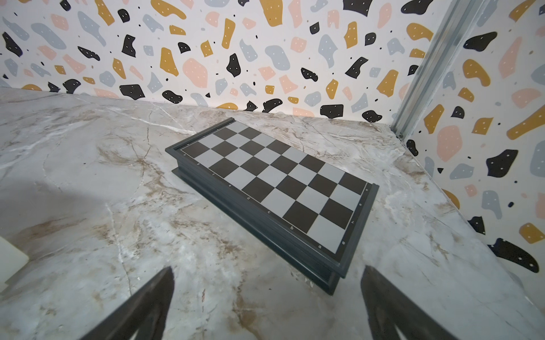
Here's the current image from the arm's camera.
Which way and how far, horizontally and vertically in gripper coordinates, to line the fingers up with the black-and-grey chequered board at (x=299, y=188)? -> 1.4 in to the right / 1.1 in down
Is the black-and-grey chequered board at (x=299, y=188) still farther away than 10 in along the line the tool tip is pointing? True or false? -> False
